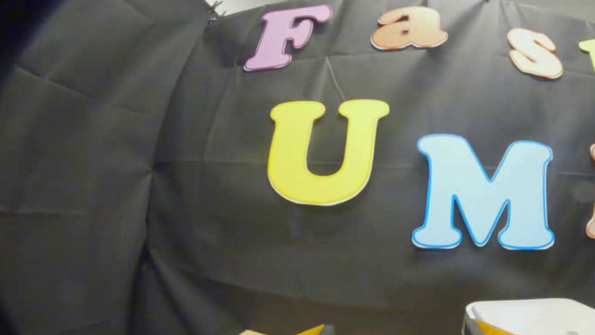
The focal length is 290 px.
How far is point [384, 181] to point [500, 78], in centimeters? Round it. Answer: 52 cm
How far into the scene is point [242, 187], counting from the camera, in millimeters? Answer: 854 mm
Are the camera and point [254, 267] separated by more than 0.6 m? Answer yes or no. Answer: Yes
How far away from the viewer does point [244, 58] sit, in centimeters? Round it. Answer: 103 cm
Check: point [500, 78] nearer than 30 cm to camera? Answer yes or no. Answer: No
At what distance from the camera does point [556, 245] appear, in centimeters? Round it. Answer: 47 cm
